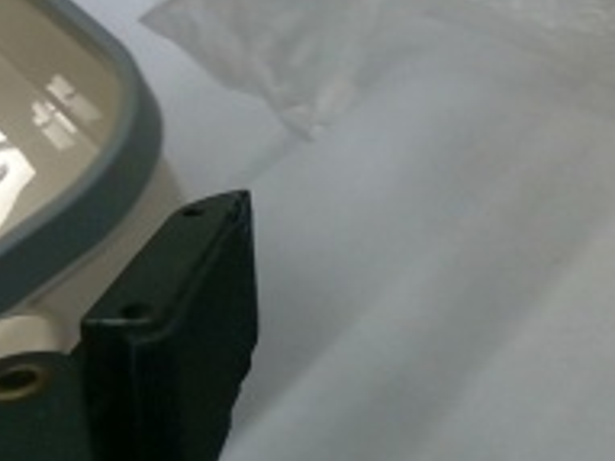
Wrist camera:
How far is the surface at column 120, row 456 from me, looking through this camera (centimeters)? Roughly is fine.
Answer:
7 centimeters
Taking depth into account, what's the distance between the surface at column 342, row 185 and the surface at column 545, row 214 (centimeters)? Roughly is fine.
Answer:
7 centimeters
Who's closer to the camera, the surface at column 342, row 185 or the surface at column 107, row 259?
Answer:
the surface at column 107, row 259
